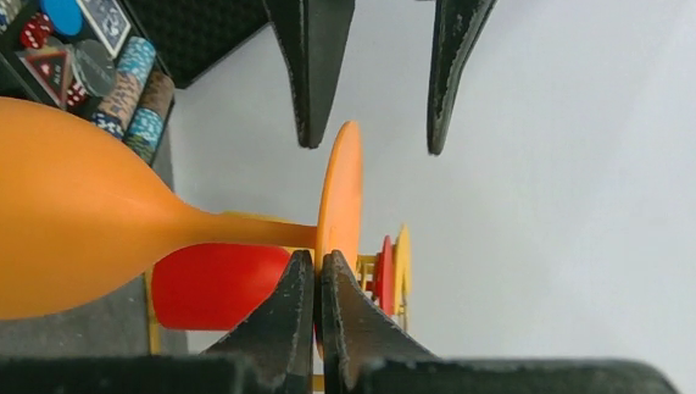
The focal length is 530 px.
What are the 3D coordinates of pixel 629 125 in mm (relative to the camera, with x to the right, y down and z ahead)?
(359, -92, 688)

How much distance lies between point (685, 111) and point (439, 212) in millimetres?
329

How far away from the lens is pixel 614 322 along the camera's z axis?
67.9 centimetres

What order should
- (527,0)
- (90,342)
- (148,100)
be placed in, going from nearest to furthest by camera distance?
(90,342)
(148,100)
(527,0)

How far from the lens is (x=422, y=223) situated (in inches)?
28.86

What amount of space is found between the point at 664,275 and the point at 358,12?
53.2 cm

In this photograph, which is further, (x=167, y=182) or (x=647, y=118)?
(x=167, y=182)

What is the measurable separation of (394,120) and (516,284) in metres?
0.28

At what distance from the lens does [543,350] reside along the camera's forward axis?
0.69 m

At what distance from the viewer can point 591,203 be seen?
69.2 cm

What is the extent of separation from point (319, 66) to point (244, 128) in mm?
617

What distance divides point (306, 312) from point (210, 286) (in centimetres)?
29.6

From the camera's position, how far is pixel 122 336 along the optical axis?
610mm

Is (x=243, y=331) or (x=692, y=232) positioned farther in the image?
(x=692, y=232)

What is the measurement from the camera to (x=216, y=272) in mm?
377

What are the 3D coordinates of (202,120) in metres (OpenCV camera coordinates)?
(-0.223, -0.117, 0.798)

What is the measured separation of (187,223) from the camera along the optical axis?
164mm

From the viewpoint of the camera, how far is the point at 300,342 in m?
0.08

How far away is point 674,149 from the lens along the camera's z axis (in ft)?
2.22

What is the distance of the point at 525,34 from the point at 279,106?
0.35 meters

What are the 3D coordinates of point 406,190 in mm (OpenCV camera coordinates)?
(80, -8, 739)

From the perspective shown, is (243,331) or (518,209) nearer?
(243,331)

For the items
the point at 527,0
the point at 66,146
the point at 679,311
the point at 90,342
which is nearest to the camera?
the point at 66,146
